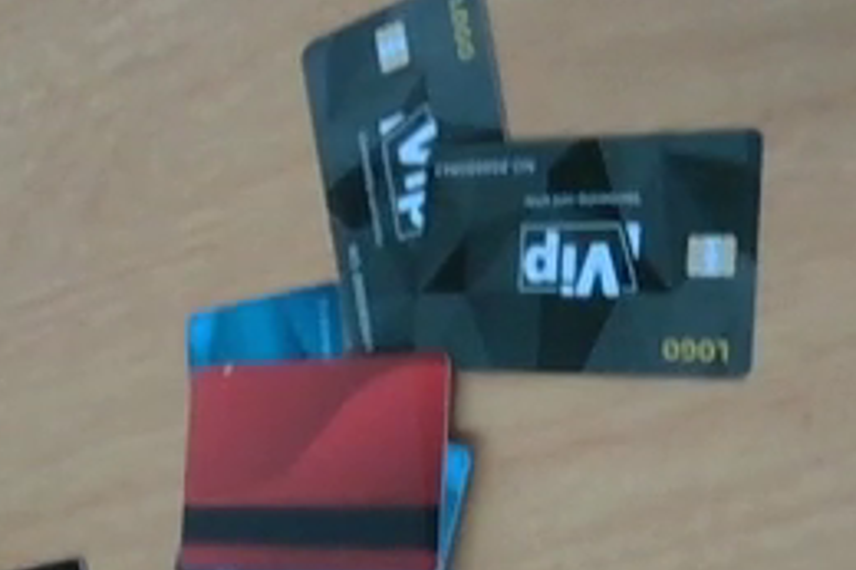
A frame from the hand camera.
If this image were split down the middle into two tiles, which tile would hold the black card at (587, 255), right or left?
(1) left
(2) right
2
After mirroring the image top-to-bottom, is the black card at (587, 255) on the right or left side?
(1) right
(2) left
1
